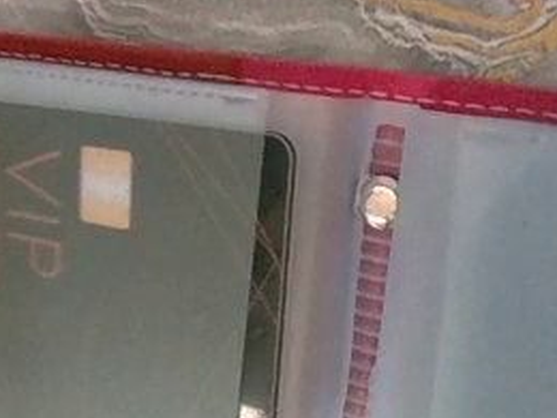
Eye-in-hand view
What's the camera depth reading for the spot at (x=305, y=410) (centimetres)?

11.9 cm

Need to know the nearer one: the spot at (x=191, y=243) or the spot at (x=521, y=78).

The spot at (x=521, y=78)

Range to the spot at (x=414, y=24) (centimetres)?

10.4 cm

